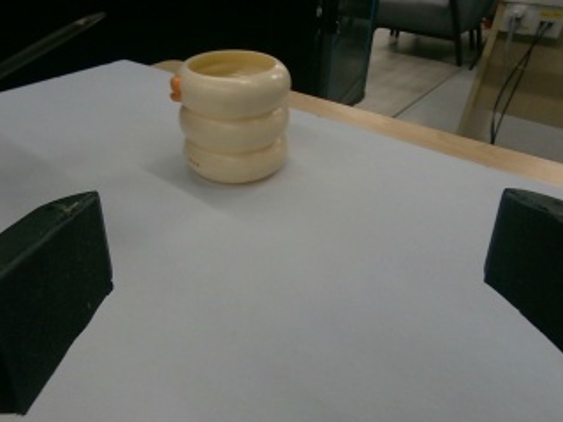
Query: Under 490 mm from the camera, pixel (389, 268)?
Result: Yes.
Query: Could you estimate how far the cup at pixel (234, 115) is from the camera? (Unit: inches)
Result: 12.4 in.
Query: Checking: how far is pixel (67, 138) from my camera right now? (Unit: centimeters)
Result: 42.6 cm.
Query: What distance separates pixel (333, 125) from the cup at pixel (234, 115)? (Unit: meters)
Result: 0.187 m.
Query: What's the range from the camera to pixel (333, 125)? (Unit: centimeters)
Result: 46.9 cm.
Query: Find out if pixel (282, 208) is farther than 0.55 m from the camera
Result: No.
